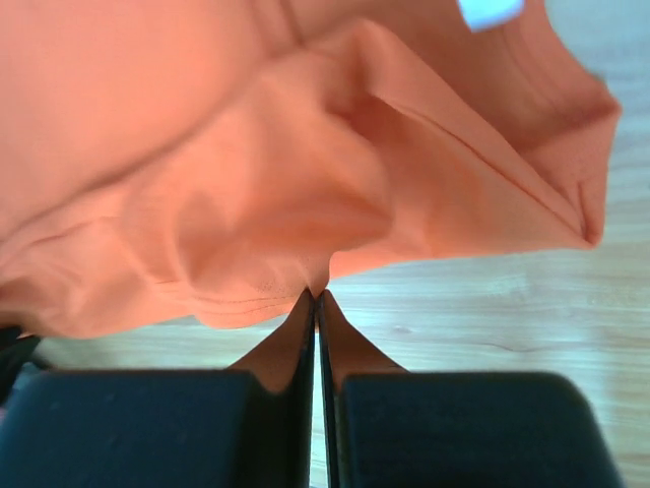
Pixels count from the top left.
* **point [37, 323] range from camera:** 40.8 centimetres
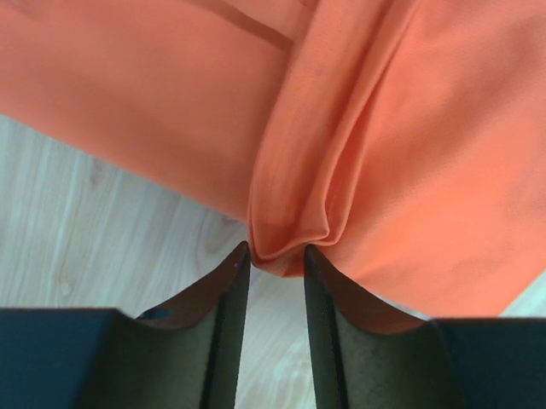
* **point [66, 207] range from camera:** 16.8 centimetres
